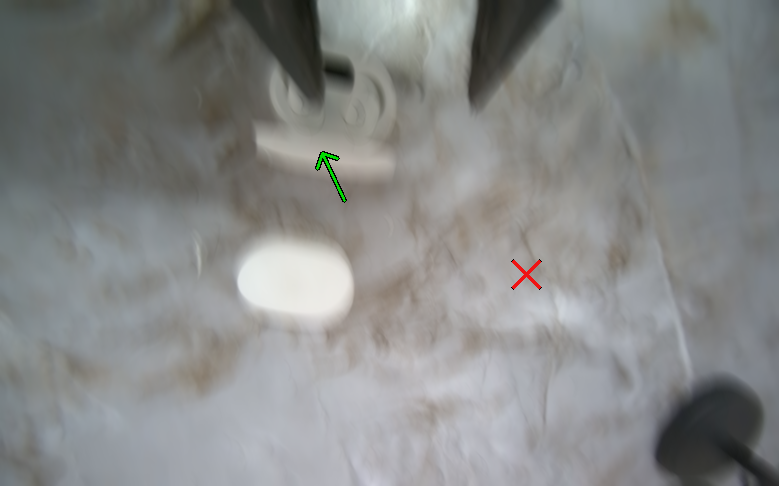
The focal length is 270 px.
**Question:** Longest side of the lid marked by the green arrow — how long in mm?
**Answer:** 56 millimetres.

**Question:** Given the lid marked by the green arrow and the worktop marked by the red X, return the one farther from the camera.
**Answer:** The worktop is further away.

